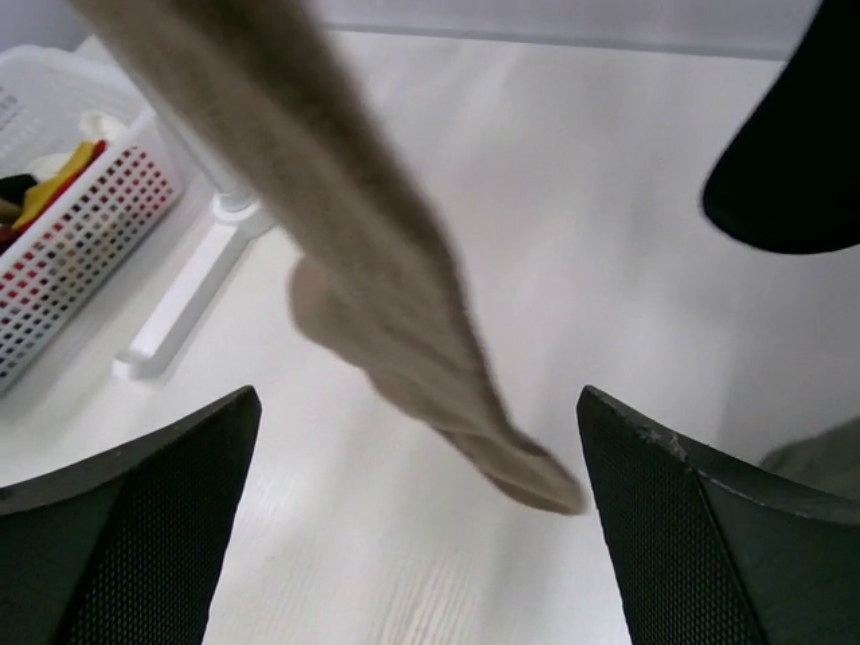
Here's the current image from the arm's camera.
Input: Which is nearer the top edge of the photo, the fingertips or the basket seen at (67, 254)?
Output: the basket seen at (67, 254)
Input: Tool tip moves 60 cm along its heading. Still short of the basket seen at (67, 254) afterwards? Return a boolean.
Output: false
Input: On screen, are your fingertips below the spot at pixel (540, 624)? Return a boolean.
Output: false
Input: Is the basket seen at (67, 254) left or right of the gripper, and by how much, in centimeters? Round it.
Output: left by 30 cm
